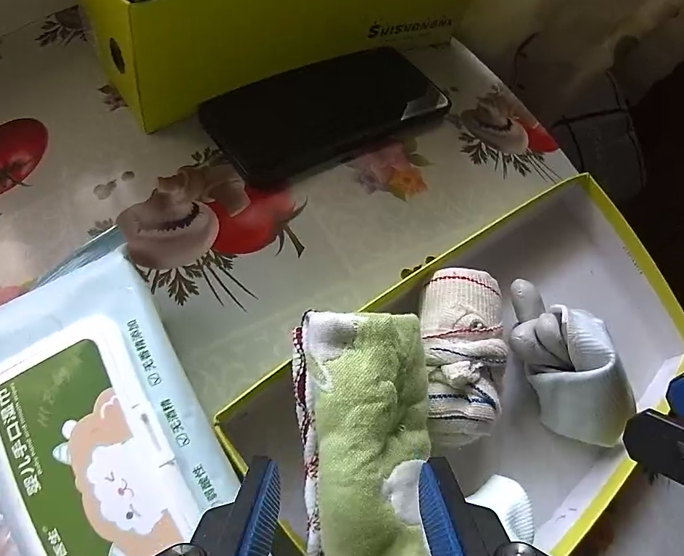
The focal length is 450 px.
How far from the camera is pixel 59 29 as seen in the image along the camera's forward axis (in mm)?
277

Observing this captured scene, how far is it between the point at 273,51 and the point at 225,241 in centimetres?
13.0

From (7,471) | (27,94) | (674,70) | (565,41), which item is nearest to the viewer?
(7,471)

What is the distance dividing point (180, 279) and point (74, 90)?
18.0 centimetres

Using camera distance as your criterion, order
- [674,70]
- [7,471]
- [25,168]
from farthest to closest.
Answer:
[674,70] → [25,168] → [7,471]

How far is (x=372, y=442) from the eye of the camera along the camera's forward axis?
142 mm

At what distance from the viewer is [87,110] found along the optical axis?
251 mm

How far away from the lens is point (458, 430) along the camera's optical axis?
0.585 ft

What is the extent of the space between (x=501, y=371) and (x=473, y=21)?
1.100 ft

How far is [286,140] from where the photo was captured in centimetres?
25.6

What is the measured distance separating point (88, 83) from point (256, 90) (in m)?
0.13

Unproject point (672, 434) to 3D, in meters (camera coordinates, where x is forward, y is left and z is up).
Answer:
(0.110, -0.109, -0.046)

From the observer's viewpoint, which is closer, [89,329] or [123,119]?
[89,329]

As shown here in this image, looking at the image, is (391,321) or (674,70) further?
(674,70)

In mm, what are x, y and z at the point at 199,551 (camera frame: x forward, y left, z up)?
(71, 28, -52)

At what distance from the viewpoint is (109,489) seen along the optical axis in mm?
113

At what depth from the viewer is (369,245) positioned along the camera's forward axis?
0.25 m

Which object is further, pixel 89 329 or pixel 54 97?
pixel 54 97

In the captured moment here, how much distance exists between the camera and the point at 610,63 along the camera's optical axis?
0.36m

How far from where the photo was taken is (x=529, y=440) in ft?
0.71

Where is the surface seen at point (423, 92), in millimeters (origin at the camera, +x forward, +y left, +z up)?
(300, -58, 136)

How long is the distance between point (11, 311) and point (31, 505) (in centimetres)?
7.4

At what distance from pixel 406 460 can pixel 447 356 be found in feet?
0.17
